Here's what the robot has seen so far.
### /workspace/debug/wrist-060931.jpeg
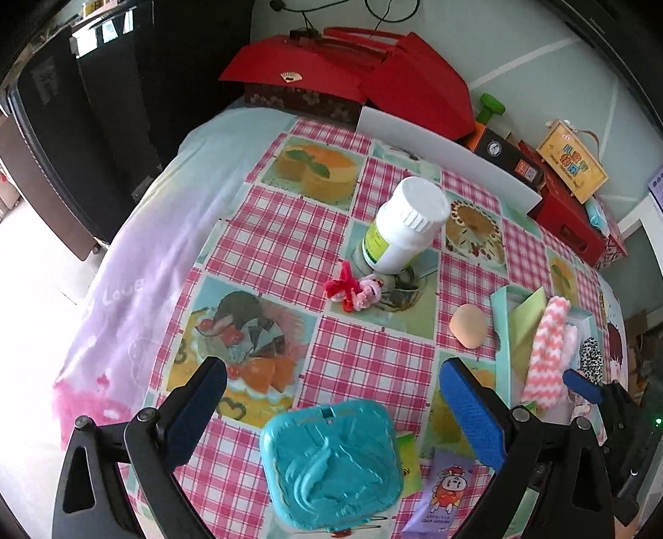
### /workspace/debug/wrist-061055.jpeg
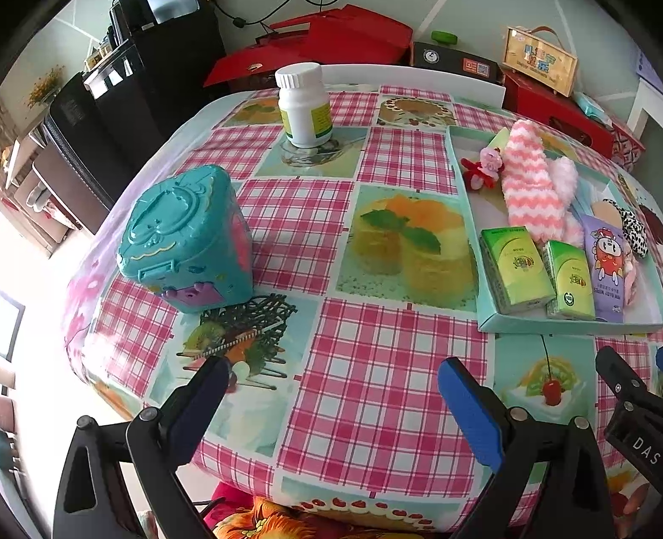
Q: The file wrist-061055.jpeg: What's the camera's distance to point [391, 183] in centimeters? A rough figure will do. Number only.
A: 24
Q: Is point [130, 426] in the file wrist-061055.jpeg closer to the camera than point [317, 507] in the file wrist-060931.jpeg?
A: Yes.
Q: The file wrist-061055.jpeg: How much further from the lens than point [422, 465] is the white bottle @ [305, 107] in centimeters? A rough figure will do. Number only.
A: 13
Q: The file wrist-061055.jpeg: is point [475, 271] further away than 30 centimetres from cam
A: No.
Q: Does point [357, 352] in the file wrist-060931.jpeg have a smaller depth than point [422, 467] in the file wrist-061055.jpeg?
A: No.
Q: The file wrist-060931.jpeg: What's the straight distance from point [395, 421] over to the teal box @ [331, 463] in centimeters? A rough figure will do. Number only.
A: 12
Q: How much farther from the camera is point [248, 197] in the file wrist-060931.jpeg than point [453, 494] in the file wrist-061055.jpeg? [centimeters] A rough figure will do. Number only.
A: 18
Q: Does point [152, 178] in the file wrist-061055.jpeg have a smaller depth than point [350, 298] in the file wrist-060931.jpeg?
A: No.
